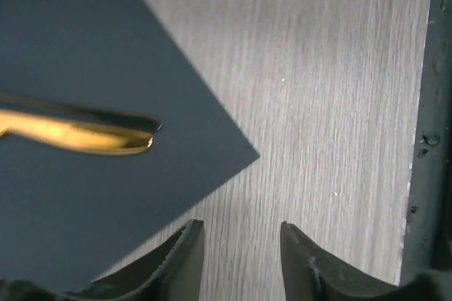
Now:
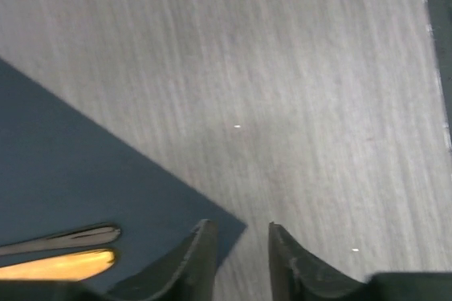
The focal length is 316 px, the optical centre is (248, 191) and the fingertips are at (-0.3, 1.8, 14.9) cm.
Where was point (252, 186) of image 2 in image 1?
[279, 124]
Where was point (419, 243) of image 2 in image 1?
[377, 202]
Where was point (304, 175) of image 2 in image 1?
[317, 129]
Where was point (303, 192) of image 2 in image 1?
[313, 140]
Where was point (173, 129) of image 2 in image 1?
[235, 63]
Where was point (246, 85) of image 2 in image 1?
[298, 54]
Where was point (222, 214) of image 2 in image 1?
[244, 141]
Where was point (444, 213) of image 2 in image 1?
[398, 186]
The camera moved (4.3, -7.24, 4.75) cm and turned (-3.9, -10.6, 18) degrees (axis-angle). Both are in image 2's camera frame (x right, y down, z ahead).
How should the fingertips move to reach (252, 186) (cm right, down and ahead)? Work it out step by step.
Match in image 1: (279, 124)
Lens distortion: small
With the camera's turn undone = (279, 124) rotated by (3.9, 10.6, -18) degrees = (313, 83)
Disparity in y = 83 − 186 = -103 px
Pixels from centre = 83 − 191 = -108 px
Depth = (focal length × move down − pixels from centre × move ahead) ÷ disparity = (316 × (-7.24) − (-108) × 4.75) ÷ (-103) = (-2287.84 − (-513)) ÷ (-103) = -1774.84 ÷ (-103) = 17.2 cm
Right of the camera = (x − centre x) × depth ÷ focal length = (252 − 248) × 17.2 ÷ 316 = 0.2 cm
Down from the camera = (y − centre y) × depth ÷ focal length = (186 − 191) × 17.2 ÷ 316 = -0.3 cm
From the fingertips = (right, down, depth) − fingertips = (0.2, -0.3, 17.2) − (-0.3, 1.8, 14.9) = (0.5, -2.1, 2.3) cm
Between the fingers? no
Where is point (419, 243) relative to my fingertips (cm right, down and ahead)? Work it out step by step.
Match in image 1: (377, 202)
Lens distortion: small
With the camera's turn undone = (377, 202) rotated by (3.9, 10.6, -18) degrees = (445, 126)
Disparity in y = 126 − 243 = -117 px
Pixels from centre = 126 − 191 = -65 px
Depth = (focal length × move down − pixels from centre × move ahead) ÷ disparity = (316 × (-7.24) − (-65) × 4.75) ÷ (-117) = (-2287.84 − (-308.75)) ÷ (-117) = -1979.09 ÷ (-117) = 16.9 cm
Right of the camera = (x − centre x) × depth ÷ focal length = (419 − 248) × 16.9 ÷ 316 = 9.1 cm
Down from the camera = (y − centre y) × depth ÷ focal length = (243 − 191) × 16.9 ÷ 316 = 2.8 cm
From the fingertips = (right, down, depth) − fingertips = (9.1, 2.8, 16.9) − (-0.3, 1.8, 14.9) = (9.4, 1.0, 2.0) cm
Between the fingers? no
